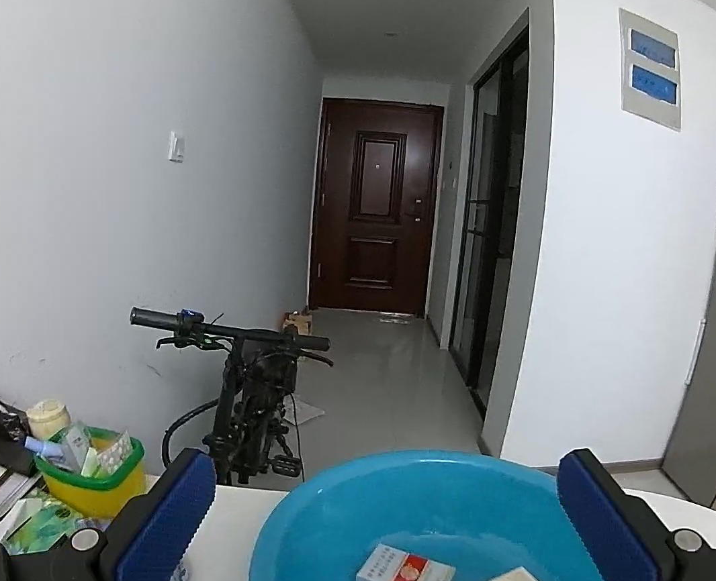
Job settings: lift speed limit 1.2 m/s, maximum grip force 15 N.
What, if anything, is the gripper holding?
Nothing; its jaws are open.

Which is the more distant of pixel column 99, row 453 and pixel column 498, row 398?
pixel column 498, row 398

Nearer to camera: the red-and-white cigarette pack at column 406, row 577, or pixel column 446, row 484?
the red-and-white cigarette pack at column 406, row 577

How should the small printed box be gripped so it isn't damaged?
Gently by its sides, without crushing it.

What's the distance from my viewpoint to the blue plastic basin at column 320, row 522 (inches)? Roughly is fine.
14 in

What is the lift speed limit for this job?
1.2 m/s

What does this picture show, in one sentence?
An indoor scene with a blue basin on a white table in front of an open gripper, with a black bike and a hallway leading to a dark brown door behind it.

